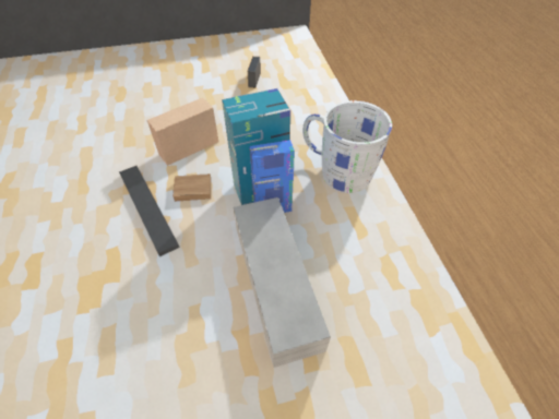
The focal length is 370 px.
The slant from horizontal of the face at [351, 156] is 89 degrees.
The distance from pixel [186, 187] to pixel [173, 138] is 8.7 cm.
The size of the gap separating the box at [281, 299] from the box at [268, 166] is 0.9 cm.
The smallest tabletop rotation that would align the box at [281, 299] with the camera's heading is 16 degrees.
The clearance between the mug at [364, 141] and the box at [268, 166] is 6.6 cm.
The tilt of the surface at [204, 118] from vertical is 1 degree.
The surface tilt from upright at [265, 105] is 90 degrees.
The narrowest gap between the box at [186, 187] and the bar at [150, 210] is 2.5 cm.
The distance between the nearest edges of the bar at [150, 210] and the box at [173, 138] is 4.3 cm.
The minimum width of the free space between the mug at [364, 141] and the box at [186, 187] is 16.5 cm.
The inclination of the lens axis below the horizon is 52 degrees.
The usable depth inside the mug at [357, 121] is 11.0 cm.
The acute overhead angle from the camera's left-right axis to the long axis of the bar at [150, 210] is 58 degrees.
